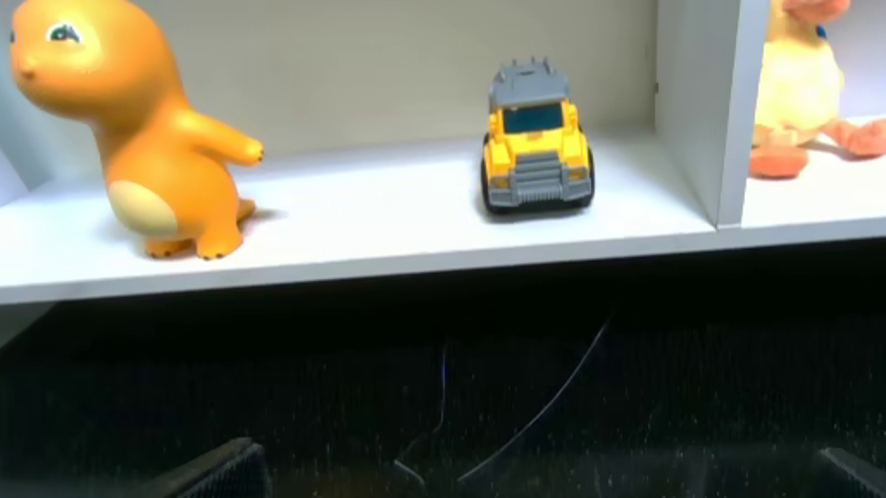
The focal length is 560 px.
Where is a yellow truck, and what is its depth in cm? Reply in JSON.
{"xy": [535, 138], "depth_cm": 30.1}
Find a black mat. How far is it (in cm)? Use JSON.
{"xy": [652, 397], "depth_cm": 33.0}
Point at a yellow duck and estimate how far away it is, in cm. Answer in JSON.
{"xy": [798, 87], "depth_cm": 33.5}
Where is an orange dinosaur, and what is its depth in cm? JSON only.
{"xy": [137, 138], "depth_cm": 29.0}
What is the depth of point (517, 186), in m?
0.301
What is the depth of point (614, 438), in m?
0.306
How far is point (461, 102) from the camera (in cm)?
45.0
